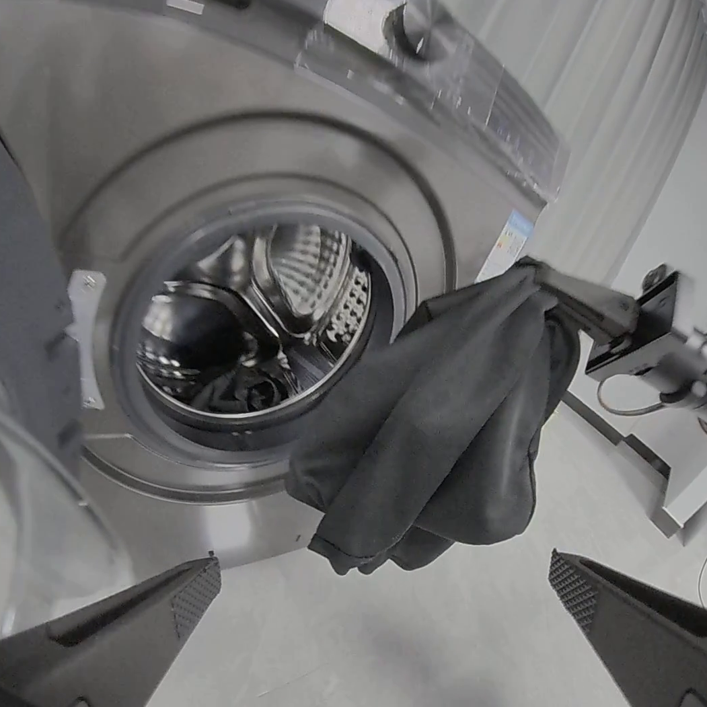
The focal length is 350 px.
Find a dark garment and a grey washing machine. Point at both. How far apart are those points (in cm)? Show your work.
Dark garment: at (416, 459), depth ≈ 23.1 cm
Grey washing machine: at (264, 144), depth ≈ 22.5 cm
Gap in the image plane ≈ 25.8 cm
Depth gap = 23.1 − 22.5 = 0.6 cm
Total distance = √(gap in the image plane² + depth gap²) = √(25.8² + 0.6²) = 25.8 cm
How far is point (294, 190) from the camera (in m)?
0.262
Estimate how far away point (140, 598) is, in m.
0.064
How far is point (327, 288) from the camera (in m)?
0.702
